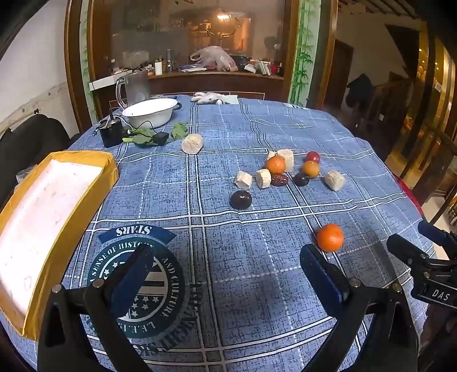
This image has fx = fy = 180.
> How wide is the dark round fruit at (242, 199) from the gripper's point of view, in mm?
Probably around 26 millimeters.
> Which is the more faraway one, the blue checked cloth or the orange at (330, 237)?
The orange.
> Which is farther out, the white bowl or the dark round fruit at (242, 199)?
The white bowl is the more distant one.
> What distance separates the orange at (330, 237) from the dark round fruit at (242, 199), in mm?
Close to 109 millimeters.
